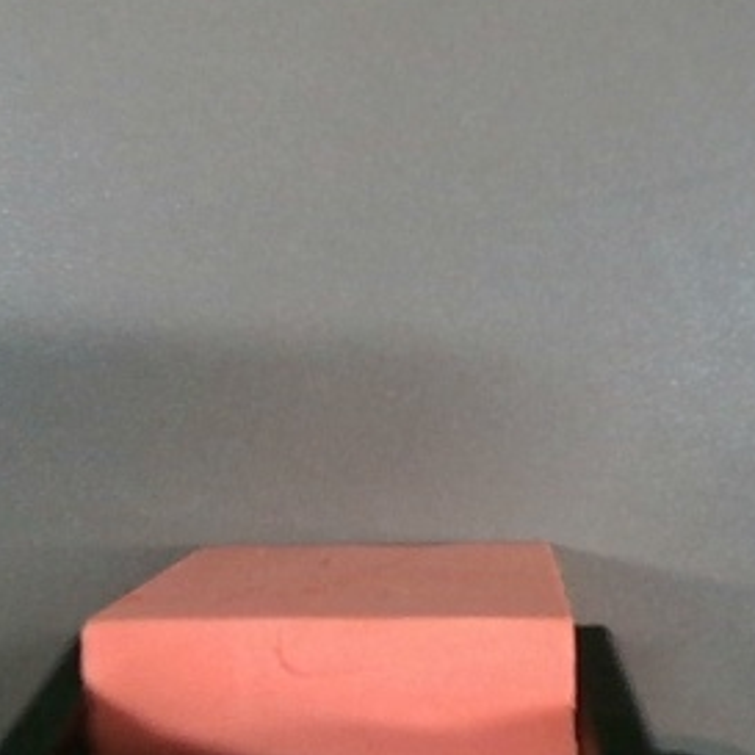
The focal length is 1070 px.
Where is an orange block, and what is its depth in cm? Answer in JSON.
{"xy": [333, 728], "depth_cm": 13.2}
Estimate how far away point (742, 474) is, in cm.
18.6
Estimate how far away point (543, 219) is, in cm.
19.1
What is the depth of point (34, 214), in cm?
19.8
